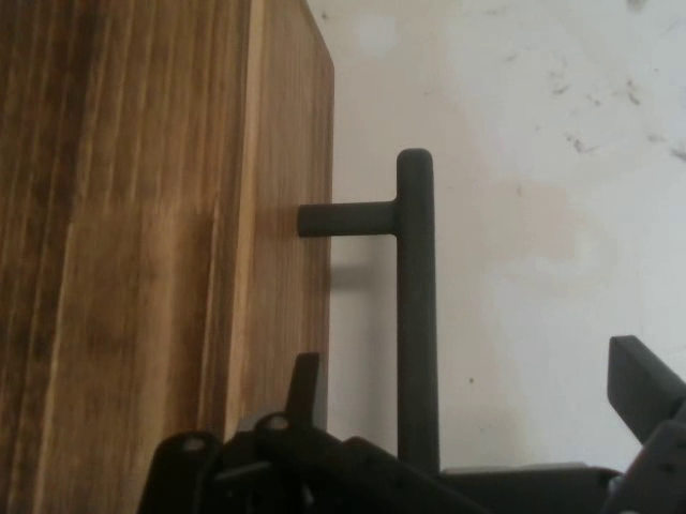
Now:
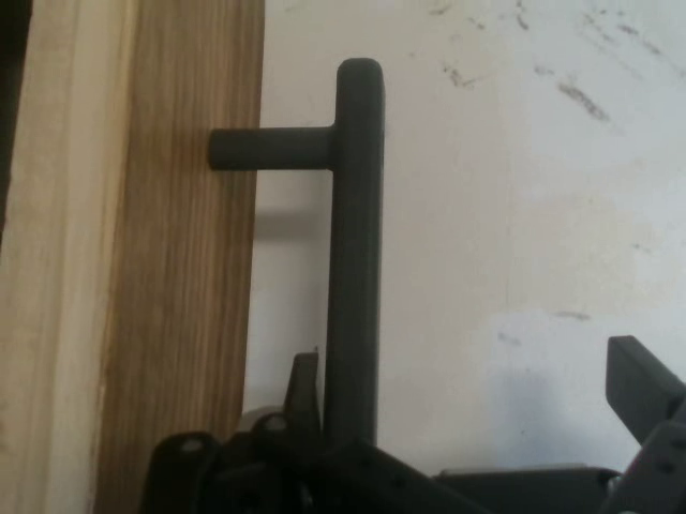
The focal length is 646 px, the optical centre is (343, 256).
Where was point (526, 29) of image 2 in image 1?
[638, 103]
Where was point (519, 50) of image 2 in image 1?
[633, 121]
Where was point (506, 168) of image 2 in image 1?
[630, 221]
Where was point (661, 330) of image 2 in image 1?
out of view
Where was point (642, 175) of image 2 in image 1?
out of view
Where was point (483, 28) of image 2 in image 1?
[600, 103]
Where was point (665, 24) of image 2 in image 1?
out of view
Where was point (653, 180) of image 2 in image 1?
out of view
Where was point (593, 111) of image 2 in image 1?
out of view
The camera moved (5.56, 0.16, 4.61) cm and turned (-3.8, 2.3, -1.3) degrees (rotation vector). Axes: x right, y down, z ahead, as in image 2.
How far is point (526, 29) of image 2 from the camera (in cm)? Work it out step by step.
Same point in image 1: (638, 103)
Lens distortion: small
With the camera's turn undone = (638, 103) rotated by (3.8, -2.3, 1.3) degrees = (616, 67)
Disparity in x = 616 − 526 = 90 px
Pixels from centre = 616 − 343 = 273 px
Depth = (focal length × move right − pixels from centre × move ahead) / disparity = (646 × 5.56 − 273 × 4.61) / 90 = (3591.76 − 1258.53) / 90 = 2333.23 / 90 = 25.9 cm
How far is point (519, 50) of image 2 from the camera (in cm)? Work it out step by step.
Same point in image 1: (633, 121)
Lens distortion: small
With the camera's turn undone = (633, 121) rotated by (3.8, -2.3, 1.3) degrees = (610, 85)
Disparity in x = 610 − 519 = 91 px
Pixels from centre = 610 − 343 = 267 px
Depth = (focal length × move right − pixels from centre × move ahead) / disparity = (646 × 5.56 − 267 × 4.61) / 91 = (3591.76 − 1230.87) / 91 = 2360.89 / 91 = 25.9 cm
